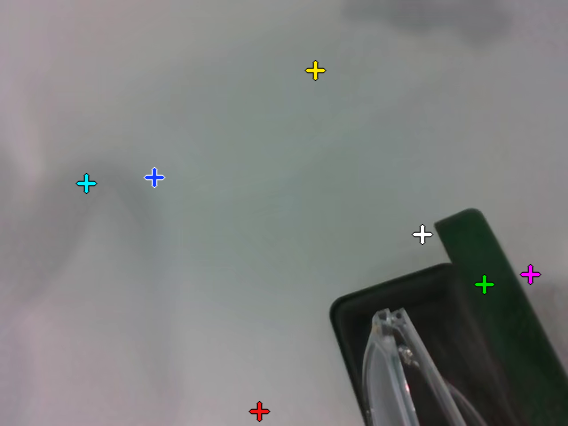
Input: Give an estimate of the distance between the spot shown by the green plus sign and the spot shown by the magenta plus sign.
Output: 8.9 centimeters
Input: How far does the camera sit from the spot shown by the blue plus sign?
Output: 29.2 centimeters
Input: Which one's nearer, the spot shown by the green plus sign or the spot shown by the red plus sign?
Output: The spot shown by the green plus sign
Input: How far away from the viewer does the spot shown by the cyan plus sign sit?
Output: 29.6 centimeters
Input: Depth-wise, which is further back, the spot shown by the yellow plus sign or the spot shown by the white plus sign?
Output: The spot shown by the yellow plus sign
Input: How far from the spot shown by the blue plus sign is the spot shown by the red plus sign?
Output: 13.4 centimeters
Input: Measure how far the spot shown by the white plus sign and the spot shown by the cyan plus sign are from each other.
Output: 18.1 centimeters
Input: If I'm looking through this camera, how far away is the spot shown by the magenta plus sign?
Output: 24.6 centimeters
